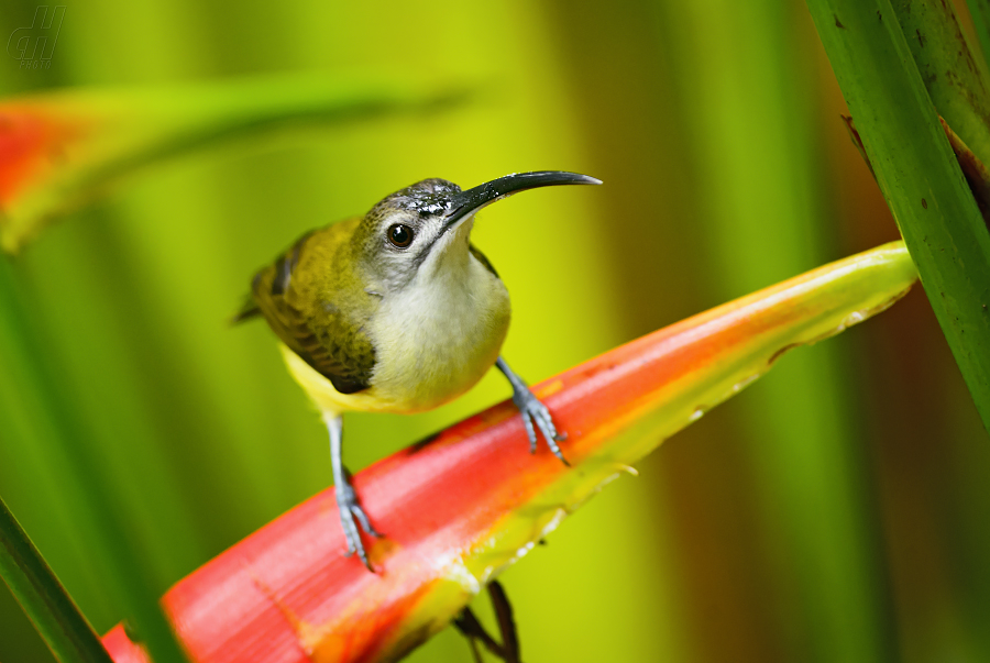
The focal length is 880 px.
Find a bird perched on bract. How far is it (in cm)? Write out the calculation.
Position in the image: (397, 316)
Edges: (341, 523), (499, 177)
Size in pixels = √((499 − 341)² + (523 − 177)²) = 380 px
Physical size ≈ 7.9 cm
Distance = focal length × physical size ÷ size in pixels = 880 × 7.9 ÷ 380 = 18.3 cm
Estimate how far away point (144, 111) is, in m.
0.16
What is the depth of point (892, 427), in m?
0.24
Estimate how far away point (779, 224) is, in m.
0.22
